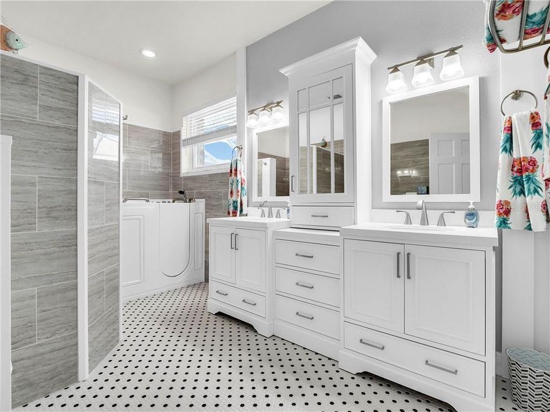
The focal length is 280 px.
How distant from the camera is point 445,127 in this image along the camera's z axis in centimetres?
190

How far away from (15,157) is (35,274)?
598mm

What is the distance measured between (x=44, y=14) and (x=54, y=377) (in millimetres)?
3138

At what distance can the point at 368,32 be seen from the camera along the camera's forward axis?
2258 millimetres

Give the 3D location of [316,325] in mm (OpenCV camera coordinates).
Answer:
(286, 822, 1921)

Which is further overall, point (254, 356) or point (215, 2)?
point (215, 2)

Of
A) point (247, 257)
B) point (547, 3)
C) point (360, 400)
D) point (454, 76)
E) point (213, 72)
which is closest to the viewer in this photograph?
point (547, 3)

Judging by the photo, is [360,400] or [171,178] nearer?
[360,400]

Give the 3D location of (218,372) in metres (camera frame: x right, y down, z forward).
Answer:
(-0.34, 1.00, 1.68)

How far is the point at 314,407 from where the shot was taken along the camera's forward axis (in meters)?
1.40

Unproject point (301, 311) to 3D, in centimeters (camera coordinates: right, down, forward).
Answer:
(19, 76, 201)

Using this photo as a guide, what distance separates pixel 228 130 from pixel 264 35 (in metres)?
1.14

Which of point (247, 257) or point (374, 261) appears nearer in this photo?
point (374, 261)

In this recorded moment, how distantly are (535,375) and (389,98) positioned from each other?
184 centimetres

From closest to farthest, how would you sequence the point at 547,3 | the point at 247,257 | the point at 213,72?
the point at 547,3, the point at 247,257, the point at 213,72

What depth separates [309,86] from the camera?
2.30 meters

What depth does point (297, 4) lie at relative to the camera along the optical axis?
252 centimetres

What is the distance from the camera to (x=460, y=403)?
136 centimetres

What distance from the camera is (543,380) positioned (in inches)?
52.9

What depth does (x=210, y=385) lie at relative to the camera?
1562 millimetres

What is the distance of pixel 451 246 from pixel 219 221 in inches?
70.7

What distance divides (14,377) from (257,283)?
4.73 ft

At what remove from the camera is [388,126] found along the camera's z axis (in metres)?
2.12
